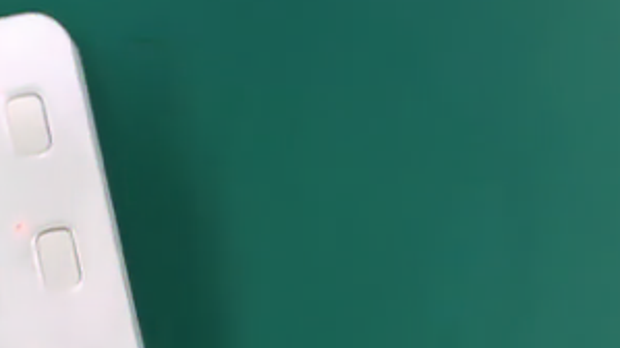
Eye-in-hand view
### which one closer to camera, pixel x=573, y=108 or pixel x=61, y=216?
pixel x=61, y=216

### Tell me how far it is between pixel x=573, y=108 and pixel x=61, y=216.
around 6.9 inches

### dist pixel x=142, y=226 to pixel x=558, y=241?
around 5.6 inches

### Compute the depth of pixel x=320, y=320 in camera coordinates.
around 12.5 inches

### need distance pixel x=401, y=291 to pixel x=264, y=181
around 2.3 inches

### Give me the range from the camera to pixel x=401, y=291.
around 12.6 inches

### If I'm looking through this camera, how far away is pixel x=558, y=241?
around 13.0 inches

